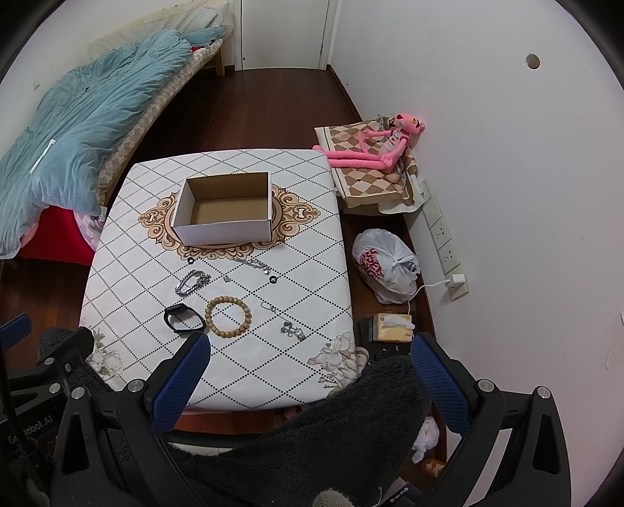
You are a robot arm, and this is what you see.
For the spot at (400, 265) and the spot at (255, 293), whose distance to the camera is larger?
the spot at (400, 265)
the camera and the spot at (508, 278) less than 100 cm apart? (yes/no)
yes
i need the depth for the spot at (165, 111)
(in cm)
roughly 136.9 cm
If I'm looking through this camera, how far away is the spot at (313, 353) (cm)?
roughly 37.5 cm
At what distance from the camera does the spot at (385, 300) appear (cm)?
roughly 86.0 cm
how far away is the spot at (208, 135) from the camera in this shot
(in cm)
roughly 124.3 cm
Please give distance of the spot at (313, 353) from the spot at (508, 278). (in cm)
roughly 51.7 cm
